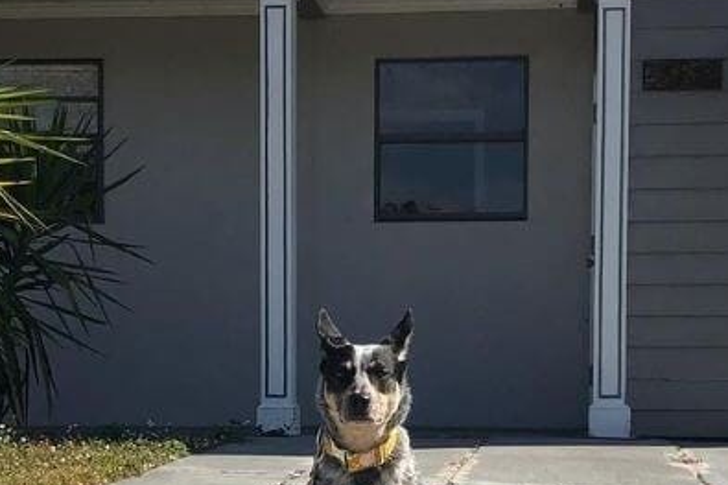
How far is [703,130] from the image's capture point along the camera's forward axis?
8.60m

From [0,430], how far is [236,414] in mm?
2464

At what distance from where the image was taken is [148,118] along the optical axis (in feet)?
33.7

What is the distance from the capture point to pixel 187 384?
10.2 m

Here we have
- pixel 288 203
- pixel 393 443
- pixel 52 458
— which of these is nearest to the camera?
pixel 393 443

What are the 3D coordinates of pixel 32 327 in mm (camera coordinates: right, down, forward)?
(-2078, 530, 8528)

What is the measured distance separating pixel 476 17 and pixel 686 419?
3358 millimetres

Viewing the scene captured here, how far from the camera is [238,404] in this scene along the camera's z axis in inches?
401

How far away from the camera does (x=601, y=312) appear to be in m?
8.60

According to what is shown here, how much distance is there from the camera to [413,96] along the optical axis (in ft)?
33.3

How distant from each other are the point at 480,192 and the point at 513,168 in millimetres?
303

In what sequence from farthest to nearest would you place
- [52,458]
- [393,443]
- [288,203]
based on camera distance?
[288,203] > [52,458] > [393,443]

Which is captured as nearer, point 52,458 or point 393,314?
point 52,458

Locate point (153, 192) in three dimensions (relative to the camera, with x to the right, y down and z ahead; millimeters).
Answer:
(-1589, -377, 10280)

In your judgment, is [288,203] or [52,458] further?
[288,203]

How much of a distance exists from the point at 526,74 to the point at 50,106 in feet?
11.9

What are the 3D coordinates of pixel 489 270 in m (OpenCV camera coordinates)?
(0.93, 0.20, 10.04)

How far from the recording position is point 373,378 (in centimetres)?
335

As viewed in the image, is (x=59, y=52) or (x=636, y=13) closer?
(x=636, y=13)

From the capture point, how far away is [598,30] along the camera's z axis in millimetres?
8779

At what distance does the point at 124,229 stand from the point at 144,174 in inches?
17.7

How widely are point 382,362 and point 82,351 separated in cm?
724

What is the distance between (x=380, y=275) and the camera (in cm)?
1014
